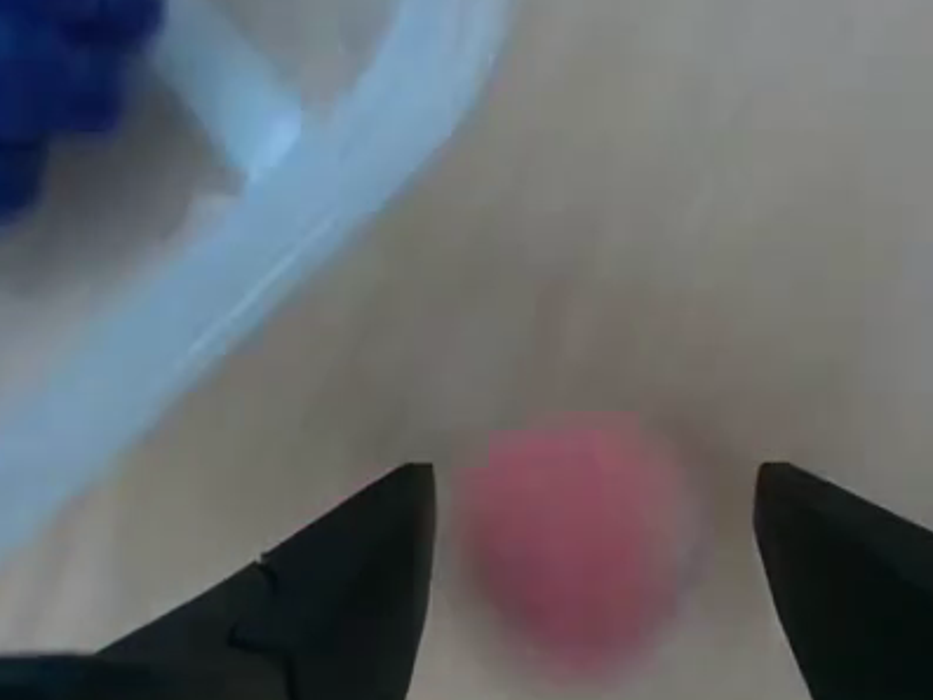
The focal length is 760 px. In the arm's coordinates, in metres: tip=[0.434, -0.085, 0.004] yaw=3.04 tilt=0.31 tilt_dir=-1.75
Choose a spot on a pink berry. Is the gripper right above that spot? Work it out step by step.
Pink berry: at (574, 536)
Where the gripper would land: (594, 488)
Offset right in the picture ~ -0.003 m
Offset up in the picture ~ -0.008 m
Picture right, in the arm's axes = (cos(yaw), sin(yaw)) = (cos(3.04), sin(3.04)) = (-0.995, 0.101)
Picture up, in the arm's axes = (-sin(yaw), cos(yaw)) = (-0.101, -0.995)
Move = offset right * picture right + offset up * picture up = -0.003 * (-0.995, 0.101) + (-0.008) * (-0.101, -0.995) = (0.004, 0.008) m
New position = tip + move = (0.434, -0.085) + (0.004, 0.008) = (0.438, -0.077) m
Distance to move = sqrt(0.004**2 + 0.008**2) = 0.009 m
Lined up (within 0.02 m)? 0.009 < 0.02, so yes
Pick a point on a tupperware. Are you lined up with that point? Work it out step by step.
Tupperware: at (283, 259)
Where the gripper would land: (594, 488)
Offset right in the picture ~ -0.050 m
Offset up in the picture ~ 0.035 m
Picture right, in the arm's axes = (cos(yaw), sin(yaw)) = (cos(3.04), sin(3.04)) = (-0.995, 0.101)
Picture up, in the arm's axes = (-sin(yaw), cos(yaw)) = (-0.101, -0.995)
Move = offset right * picture right + offset up * picture up = -0.050 * (-0.995, 0.101) + 0.035 * (-0.101, -0.995) = (0.046, -0.040) m
New position = tip + move = (0.434, -0.085) + (0.046, -0.040) = (0.480, -0.125) m
Distance to move = sqrt(0.046**2 + (-0.040)**2) = 0.061 m
Lined up (within 0.02 m)? 0.061 >= 0.02, so no
